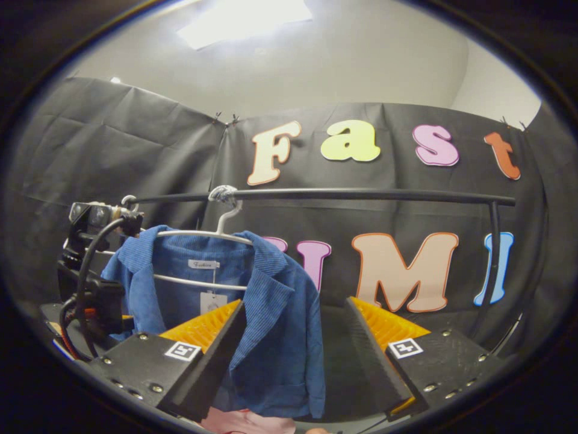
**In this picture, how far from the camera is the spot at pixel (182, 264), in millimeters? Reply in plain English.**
The distance from the camera to the spot at pixel (182, 264) is 273 mm.

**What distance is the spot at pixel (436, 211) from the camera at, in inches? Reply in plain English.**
In this image, the depth of the spot at pixel (436, 211) is roughly 20.0 in.

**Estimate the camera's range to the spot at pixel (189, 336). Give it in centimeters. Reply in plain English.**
The spot at pixel (189, 336) appears at a camera distance of 7.7 cm.

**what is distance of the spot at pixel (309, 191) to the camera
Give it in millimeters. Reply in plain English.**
The z-distance from the camera to the spot at pixel (309, 191) is 285 mm.

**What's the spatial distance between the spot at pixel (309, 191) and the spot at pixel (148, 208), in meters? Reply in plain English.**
The spot at pixel (309, 191) and the spot at pixel (148, 208) sit about 0.698 m from each other.

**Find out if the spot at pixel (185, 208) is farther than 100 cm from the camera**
nope

